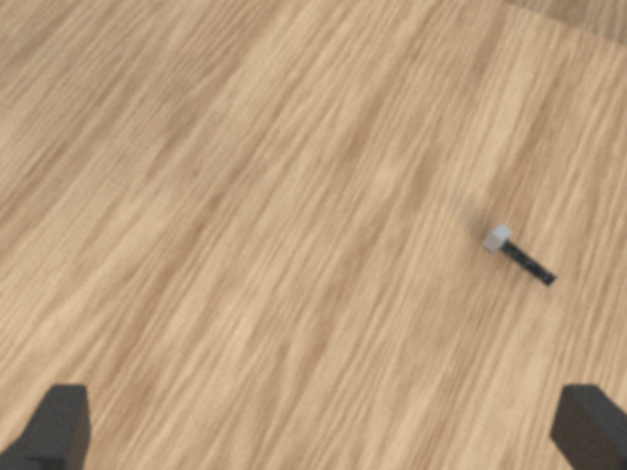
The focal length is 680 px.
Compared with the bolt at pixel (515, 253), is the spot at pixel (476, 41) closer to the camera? No
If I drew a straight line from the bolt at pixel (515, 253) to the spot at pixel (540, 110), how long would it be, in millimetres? Approx. 74 mm
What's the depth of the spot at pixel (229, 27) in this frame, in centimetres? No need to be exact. Approx. 29 cm
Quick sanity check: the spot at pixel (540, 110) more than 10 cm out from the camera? Yes
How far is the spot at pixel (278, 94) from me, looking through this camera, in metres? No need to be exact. Approx. 0.28 m
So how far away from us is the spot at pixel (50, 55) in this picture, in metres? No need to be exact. Approx. 0.27 m
